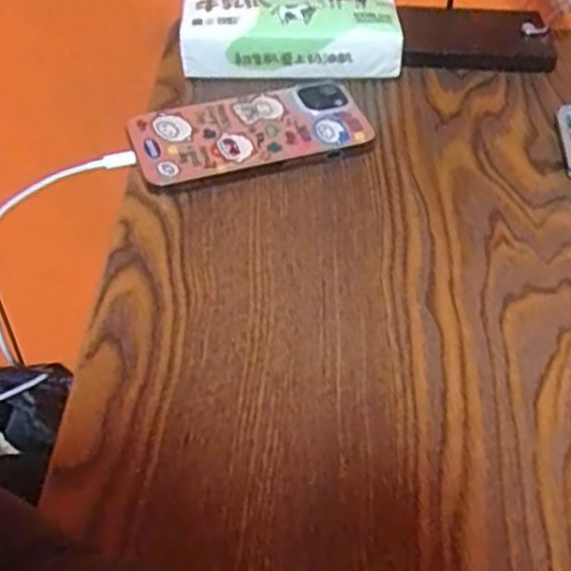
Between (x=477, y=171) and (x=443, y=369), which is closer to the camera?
(x=443, y=369)

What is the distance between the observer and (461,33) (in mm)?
545

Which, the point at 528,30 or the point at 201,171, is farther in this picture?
the point at 528,30

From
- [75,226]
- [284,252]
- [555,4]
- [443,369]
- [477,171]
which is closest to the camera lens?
[443,369]

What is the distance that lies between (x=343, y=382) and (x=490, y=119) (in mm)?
223

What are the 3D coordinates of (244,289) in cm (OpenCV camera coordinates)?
(-2.0, 0.2, 37.6)

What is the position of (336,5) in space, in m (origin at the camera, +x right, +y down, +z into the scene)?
(0.032, -0.178, 0.467)

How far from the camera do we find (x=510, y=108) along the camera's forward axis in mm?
476

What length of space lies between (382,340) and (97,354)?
133 mm

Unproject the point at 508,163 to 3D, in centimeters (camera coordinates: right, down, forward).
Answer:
(13.4, -7.4, 44.0)

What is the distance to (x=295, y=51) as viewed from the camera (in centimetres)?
47.2

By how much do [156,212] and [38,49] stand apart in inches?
10.99

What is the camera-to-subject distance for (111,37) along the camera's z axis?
0.589m

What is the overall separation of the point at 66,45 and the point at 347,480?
1.466 feet

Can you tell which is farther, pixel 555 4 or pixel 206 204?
pixel 555 4

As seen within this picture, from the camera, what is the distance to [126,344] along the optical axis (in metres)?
0.359

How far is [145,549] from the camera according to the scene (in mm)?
292

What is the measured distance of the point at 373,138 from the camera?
0.444 m

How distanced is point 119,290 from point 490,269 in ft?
0.624

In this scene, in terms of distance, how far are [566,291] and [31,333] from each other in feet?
2.107

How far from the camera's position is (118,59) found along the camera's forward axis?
2.038 feet

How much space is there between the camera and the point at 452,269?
38.5 cm

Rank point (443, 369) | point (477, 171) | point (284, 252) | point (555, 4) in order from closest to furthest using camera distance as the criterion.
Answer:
point (443, 369), point (284, 252), point (477, 171), point (555, 4)
